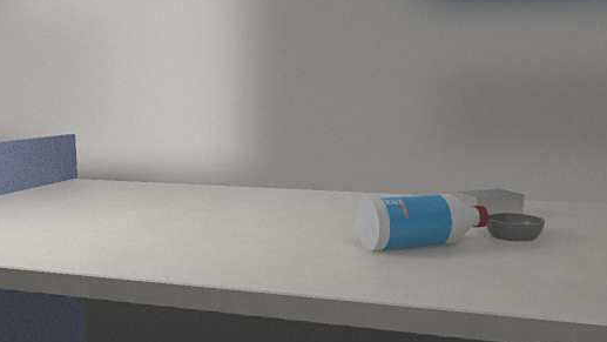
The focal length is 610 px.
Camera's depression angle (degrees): 8
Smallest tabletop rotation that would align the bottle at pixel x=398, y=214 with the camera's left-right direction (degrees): 19
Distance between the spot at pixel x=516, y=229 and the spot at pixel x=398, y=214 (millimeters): 184
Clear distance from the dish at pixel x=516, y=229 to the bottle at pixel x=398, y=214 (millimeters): 16
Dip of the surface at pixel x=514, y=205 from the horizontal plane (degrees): 90
